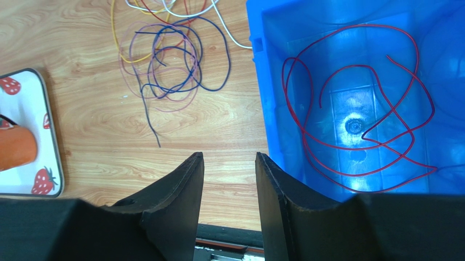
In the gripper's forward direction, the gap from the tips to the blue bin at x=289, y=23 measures 5.2 inches.
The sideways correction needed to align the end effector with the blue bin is 2.2 inches right.
